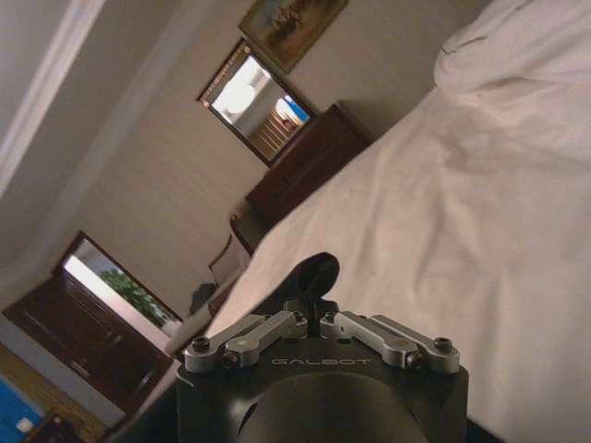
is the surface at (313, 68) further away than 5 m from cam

no

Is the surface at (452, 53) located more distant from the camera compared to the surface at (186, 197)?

no

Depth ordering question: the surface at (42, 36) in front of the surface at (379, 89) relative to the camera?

yes

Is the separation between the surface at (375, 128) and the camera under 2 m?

no

